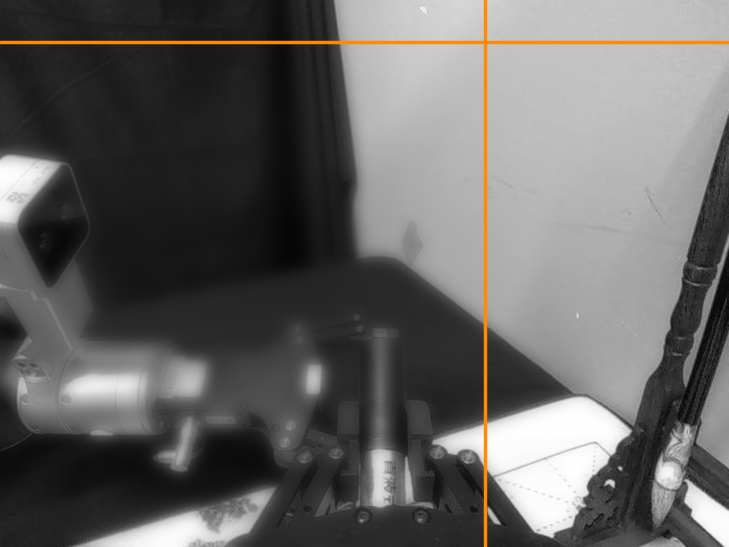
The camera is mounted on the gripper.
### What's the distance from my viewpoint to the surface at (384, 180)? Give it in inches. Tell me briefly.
30.2 in, roughly.

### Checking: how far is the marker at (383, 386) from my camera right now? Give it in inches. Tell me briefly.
About 6.5 in from the camera.

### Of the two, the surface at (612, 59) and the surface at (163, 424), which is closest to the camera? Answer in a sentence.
The nearer one is the surface at (163, 424).

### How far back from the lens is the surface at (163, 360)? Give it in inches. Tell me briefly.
Maybe 10.6 in.

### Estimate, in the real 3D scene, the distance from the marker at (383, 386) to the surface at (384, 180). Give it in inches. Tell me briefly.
25.0 in or so.

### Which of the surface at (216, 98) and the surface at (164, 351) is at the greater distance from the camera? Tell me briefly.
The surface at (216, 98).

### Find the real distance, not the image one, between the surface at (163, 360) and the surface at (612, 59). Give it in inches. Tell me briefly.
roughly 15.3 in

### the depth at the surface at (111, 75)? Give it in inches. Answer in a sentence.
It's 26.3 in away.

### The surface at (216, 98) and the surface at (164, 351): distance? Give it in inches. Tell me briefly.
About 23.9 in.

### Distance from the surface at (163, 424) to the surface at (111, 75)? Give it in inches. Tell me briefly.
Approximately 24.3 in.

